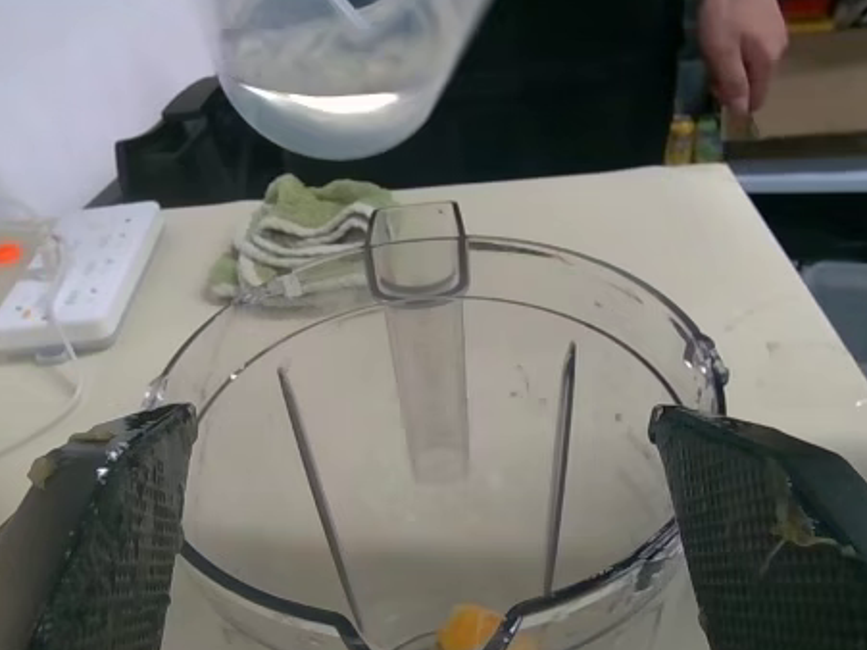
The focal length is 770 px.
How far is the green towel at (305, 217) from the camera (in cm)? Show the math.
True span ≈ 13.7 cm
Edge pixels: (228, 250), (379, 187)
Apparent span = √((379 - 228)² + (250 - 187)²) = 164 px
Depth = focal length · true span / apparent span = 770 · 13.7 / 164 = 64.3 cm
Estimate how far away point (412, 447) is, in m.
0.249
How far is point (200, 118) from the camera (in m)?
1.103
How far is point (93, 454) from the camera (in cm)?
7.7
